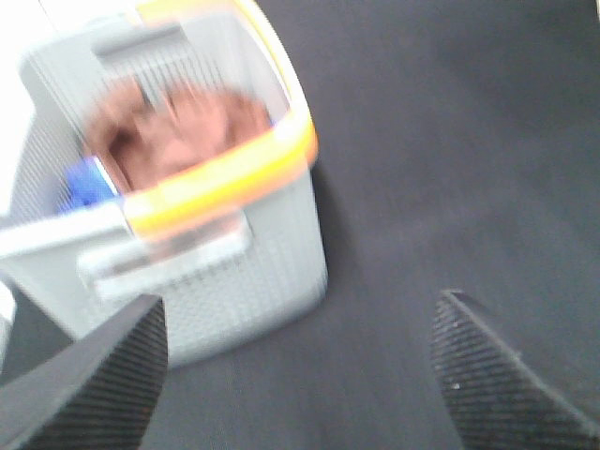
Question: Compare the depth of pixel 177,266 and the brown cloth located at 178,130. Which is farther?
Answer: The brown cloth located at 178,130.

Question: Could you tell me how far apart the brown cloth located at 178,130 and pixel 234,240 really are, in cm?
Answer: ~24.1 centimeters.

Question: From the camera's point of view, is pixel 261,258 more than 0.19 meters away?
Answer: Yep.

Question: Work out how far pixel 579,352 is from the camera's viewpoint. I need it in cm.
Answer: ~37.3 centimeters.

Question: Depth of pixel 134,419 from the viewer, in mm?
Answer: ~100 millimeters.

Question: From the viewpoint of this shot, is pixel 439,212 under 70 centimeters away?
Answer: Yep.

